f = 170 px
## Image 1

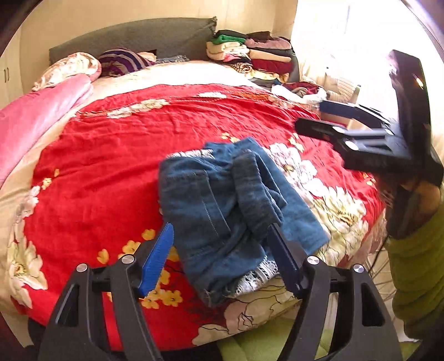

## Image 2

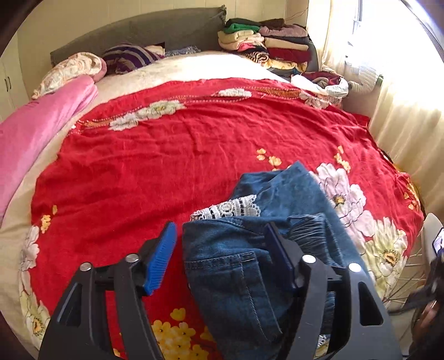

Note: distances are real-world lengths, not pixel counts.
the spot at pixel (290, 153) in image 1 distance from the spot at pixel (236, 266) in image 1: 274 mm
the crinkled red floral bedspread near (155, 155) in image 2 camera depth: 270 mm
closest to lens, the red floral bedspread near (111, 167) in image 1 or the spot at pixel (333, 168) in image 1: the red floral bedspread near (111, 167) in image 1
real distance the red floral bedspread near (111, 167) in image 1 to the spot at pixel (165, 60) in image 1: 1725 mm
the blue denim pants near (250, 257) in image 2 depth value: 130 mm
